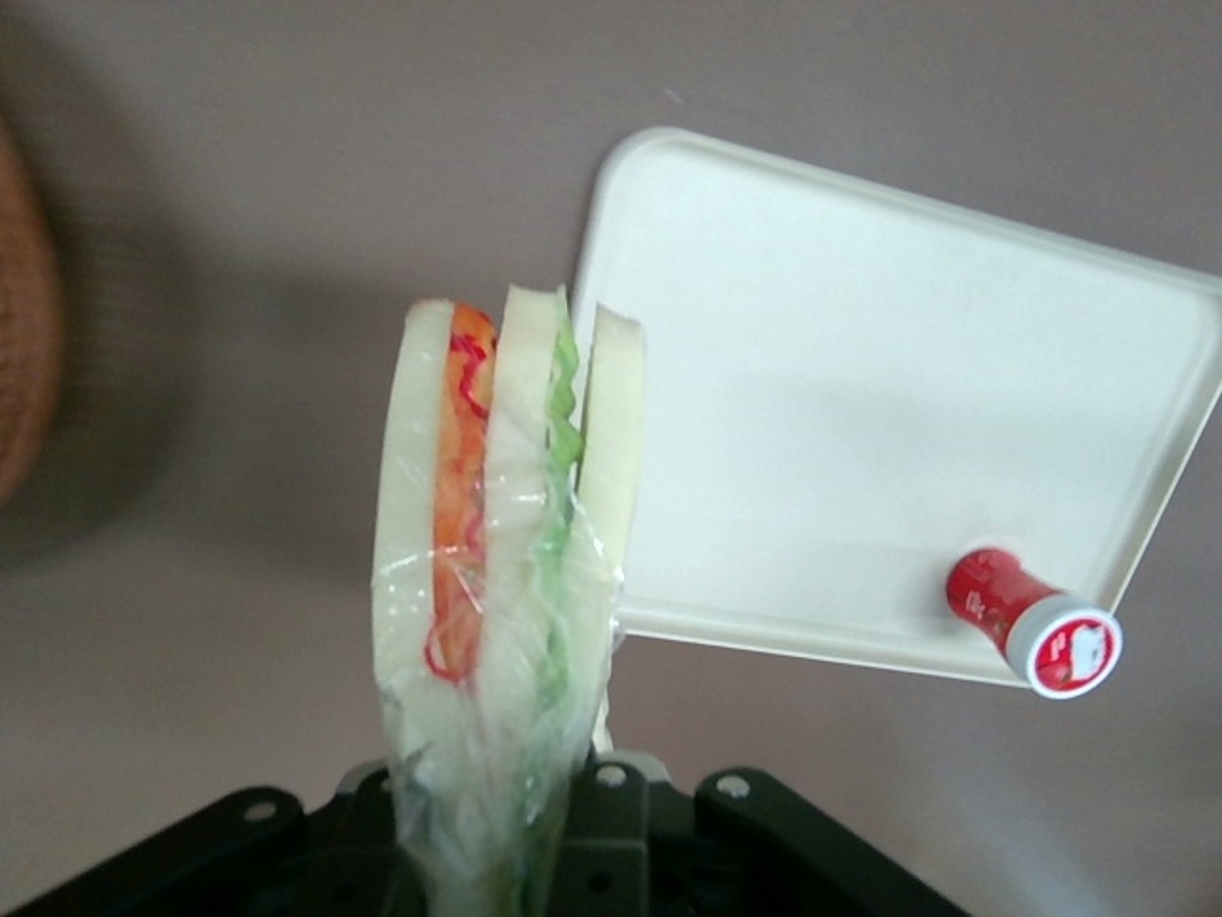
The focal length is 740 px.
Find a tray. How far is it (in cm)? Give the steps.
Pixel: (902, 381)
Opposite edges: (807, 657), (932, 201)
Size in pixels = sqrt((932 - 807)^2 + (657 - 201)^2) = 473 px
Real size: about 27.0 cm
Depth = focal length * real size / size in pixels = 740 * 27.0 / 473 = 42.2 cm
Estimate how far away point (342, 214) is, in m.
0.351
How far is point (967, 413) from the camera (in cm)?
42.1
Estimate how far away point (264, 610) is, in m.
0.409
